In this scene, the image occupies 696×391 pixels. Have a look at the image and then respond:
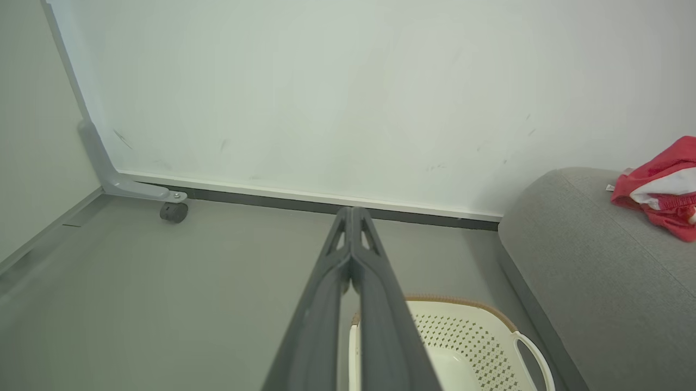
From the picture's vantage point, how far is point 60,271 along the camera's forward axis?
54.2 centimetres

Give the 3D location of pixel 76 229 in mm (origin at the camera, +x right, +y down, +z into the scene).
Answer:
(-691, 56, 634)

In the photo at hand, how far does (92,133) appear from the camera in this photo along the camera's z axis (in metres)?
0.57

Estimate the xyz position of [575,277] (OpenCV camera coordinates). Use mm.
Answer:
(432, 134, 491)

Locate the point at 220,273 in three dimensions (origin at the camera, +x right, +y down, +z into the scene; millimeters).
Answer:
(-304, 156, 618)

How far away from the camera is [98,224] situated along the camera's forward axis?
0.66 m

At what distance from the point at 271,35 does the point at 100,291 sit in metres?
0.65

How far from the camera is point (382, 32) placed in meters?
0.54

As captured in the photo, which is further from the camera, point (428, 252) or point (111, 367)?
point (428, 252)

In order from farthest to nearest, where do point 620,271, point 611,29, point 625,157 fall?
point 625,157 > point 611,29 > point 620,271

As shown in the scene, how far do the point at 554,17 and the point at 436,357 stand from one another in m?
0.76

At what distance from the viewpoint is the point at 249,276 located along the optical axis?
62.5 centimetres

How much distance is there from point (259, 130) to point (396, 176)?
0.39 m

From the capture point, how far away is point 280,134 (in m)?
0.67

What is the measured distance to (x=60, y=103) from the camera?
1.623ft

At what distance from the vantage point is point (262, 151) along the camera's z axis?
696mm

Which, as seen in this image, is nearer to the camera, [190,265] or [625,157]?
[190,265]

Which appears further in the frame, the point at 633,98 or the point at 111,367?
the point at 633,98

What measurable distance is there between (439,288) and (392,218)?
26.5cm

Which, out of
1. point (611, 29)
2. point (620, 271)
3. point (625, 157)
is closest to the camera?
point (620, 271)

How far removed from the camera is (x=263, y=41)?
21.28 inches

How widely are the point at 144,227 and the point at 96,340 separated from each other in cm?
30.0

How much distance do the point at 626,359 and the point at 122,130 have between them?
1.12m
